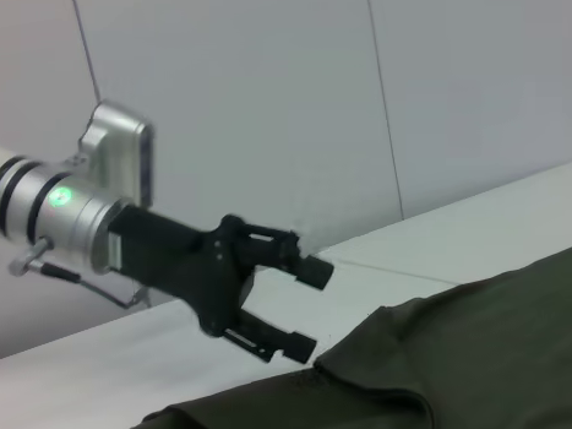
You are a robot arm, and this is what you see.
depth reading for the point at column 113, row 61 (metres)	0.858
the point at column 228, row 202 distance from the point at column 418, row 141 (metres)	0.311
Euclidean distance the point at column 431, row 206 to the point at column 556, row 36 (metres)	0.347
depth reading for the point at column 556, row 36 (metres)	1.173
the point at column 228, row 202 depth (from camera) (metres)	0.947
the point at column 202, row 0 depth from viewpoint (metres)	0.900
the point at column 489, row 43 observed depth (metres)	1.116
